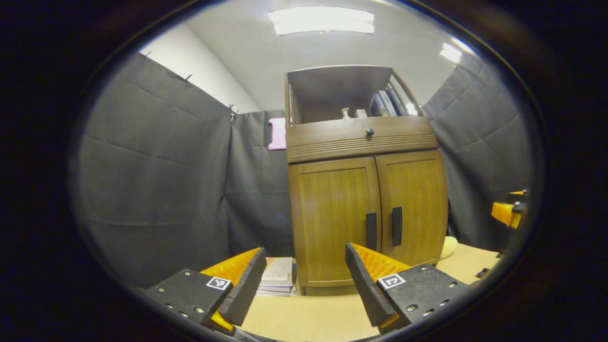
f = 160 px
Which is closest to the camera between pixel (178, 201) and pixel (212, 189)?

pixel (178, 201)

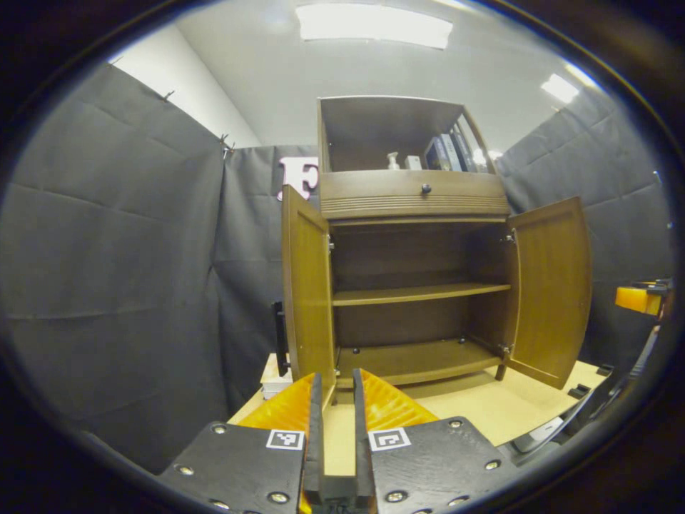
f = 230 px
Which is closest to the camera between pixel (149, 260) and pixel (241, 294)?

pixel (149, 260)

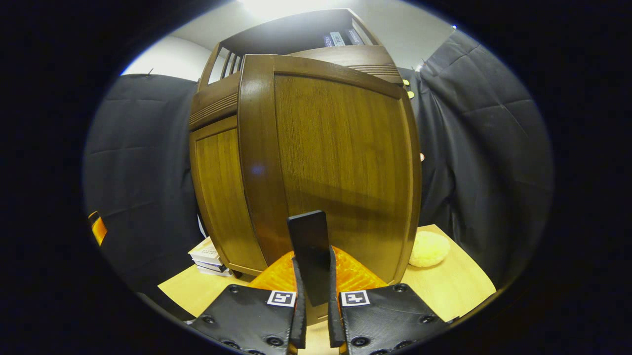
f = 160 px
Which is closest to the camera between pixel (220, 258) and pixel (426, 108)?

pixel (220, 258)

